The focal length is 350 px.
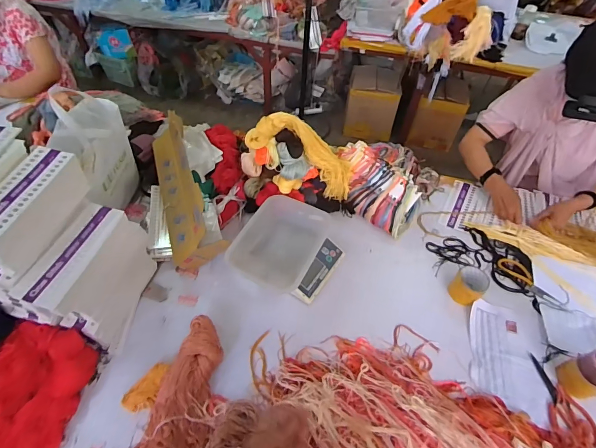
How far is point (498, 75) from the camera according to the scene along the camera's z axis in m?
2.012

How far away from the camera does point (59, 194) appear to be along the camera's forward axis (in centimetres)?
71.9

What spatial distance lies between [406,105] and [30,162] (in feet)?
6.934

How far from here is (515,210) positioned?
115.2 centimetres

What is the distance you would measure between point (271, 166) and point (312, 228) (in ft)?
0.718

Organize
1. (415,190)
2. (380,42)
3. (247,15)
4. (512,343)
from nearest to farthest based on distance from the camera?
(512,343) < (415,190) < (380,42) < (247,15)

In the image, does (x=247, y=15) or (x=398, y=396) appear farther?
(x=247, y=15)

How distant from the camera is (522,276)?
104.9cm

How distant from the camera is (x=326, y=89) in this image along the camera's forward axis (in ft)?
8.746

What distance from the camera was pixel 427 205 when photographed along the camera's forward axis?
1204mm

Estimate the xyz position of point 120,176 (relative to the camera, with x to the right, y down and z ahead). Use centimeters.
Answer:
(-51.7, -13.8, 101.6)

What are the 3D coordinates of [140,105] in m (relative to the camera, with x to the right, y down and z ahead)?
(-0.623, -0.466, 1.378)

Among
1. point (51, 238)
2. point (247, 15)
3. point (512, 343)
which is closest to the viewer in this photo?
point (51, 238)

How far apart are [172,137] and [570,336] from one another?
50.14 inches

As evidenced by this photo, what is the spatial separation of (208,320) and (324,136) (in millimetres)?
1830

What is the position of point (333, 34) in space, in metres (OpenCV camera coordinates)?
(0.217, -1.162, 2.143)

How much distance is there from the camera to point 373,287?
1005mm

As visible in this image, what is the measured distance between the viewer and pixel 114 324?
2.782ft

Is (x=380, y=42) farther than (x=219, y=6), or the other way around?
(x=219, y=6)

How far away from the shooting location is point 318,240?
3.171ft

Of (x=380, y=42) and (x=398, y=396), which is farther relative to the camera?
(x=380, y=42)

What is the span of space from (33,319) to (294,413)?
0.648 meters

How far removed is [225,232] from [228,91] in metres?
1.791
